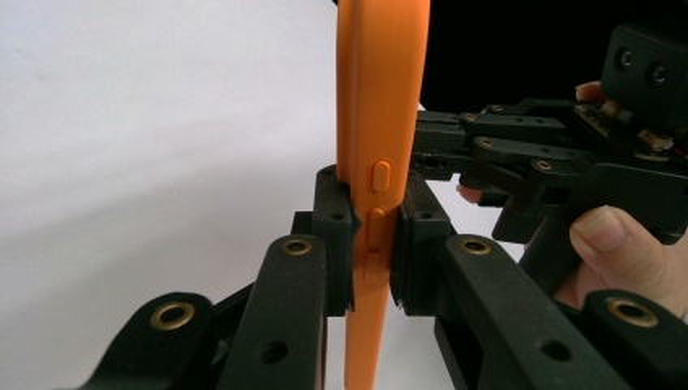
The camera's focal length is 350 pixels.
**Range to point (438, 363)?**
26.0 centimeters

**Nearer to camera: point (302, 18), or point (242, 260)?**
point (242, 260)

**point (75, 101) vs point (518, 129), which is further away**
point (75, 101)

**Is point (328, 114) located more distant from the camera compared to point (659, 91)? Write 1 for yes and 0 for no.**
1

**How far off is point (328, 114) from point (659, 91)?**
26.5 centimeters

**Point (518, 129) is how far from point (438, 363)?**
18.5 centimeters

